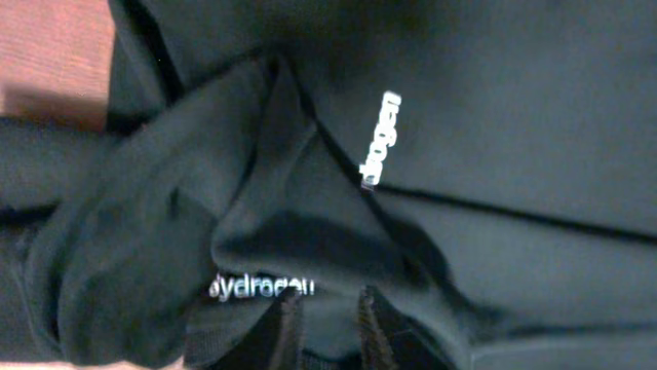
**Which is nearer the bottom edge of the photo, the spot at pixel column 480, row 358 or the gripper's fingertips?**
the spot at pixel column 480, row 358

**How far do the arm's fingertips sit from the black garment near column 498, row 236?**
13.6 cm

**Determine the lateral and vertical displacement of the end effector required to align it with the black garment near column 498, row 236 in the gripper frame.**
right by 9.7 cm and down by 3.8 cm

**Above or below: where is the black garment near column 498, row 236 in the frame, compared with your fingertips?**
above

